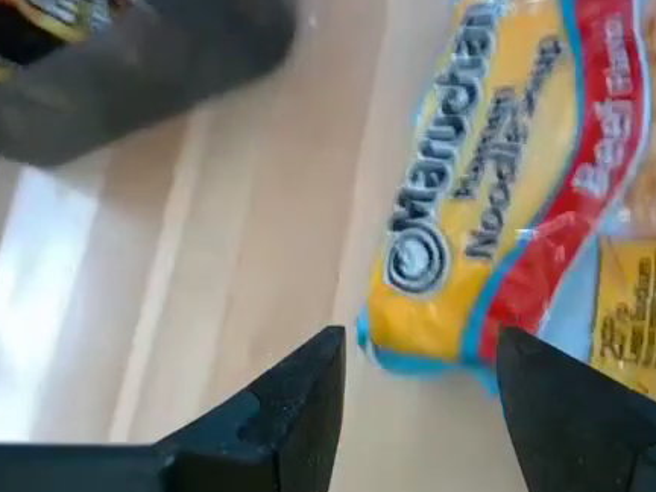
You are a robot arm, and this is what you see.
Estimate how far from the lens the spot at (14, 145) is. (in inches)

Somewhere near 10.2 in.

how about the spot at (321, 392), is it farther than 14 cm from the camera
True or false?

False

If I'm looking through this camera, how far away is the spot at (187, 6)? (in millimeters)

Roughly 186 mm.

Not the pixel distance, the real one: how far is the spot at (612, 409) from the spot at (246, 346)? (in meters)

Around 0.146 m.

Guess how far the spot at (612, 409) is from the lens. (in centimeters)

It's about 6.4 cm away.

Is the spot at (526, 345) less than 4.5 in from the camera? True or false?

True

